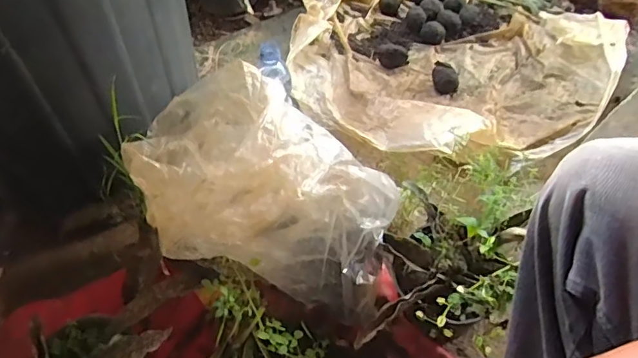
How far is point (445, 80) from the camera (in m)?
1.006
